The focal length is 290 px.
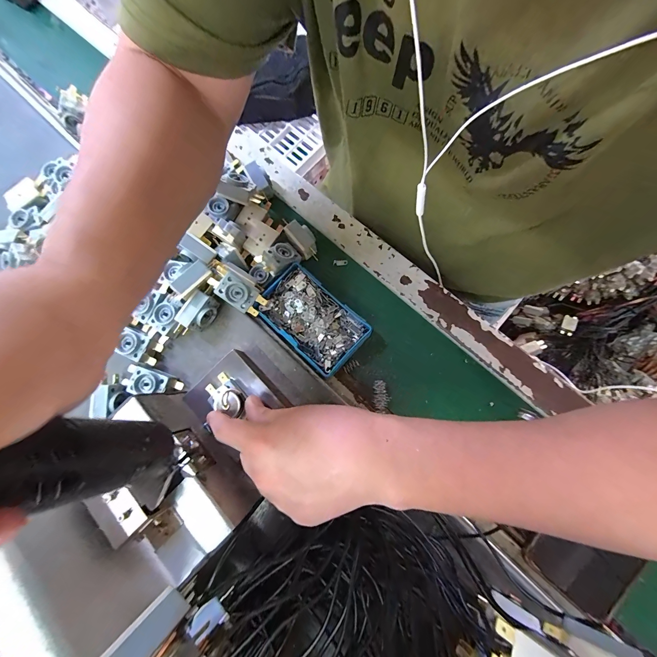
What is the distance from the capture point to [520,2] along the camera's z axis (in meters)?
0.14

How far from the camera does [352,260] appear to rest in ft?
1.14

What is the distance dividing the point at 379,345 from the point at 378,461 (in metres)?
0.16

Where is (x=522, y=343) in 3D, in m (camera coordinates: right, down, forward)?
(0.481, 0.036, 0.732)

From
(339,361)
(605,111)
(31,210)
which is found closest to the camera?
(605,111)

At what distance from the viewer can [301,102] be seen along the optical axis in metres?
0.61

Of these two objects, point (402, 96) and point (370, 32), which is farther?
point (402, 96)

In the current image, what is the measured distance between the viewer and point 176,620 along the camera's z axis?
0.15 metres

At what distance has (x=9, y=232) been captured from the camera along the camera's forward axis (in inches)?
12.92

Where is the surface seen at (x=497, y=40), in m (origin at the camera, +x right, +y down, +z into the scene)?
(0.092, -0.157, 0.161)

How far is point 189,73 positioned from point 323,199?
18.2 cm

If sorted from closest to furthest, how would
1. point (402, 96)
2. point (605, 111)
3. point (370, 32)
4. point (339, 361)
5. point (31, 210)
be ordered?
1. point (605, 111)
2. point (370, 32)
3. point (402, 96)
4. point (339, 361)
5. point (31, 210)

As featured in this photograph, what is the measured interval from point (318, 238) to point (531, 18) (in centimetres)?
23.8

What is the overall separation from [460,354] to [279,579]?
0.26 meters

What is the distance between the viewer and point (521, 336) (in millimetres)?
740

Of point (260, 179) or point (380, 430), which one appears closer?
point (380, 430)

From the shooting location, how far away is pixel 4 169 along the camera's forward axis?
37.4 centimetres

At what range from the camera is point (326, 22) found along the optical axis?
214mm

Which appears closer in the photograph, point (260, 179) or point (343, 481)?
point (343, 481)

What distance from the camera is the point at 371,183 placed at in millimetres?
299

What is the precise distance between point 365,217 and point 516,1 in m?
0.21

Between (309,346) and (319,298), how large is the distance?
0.05 meters

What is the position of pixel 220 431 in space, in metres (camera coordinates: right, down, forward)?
(-0.081, 0.077, 0.220)
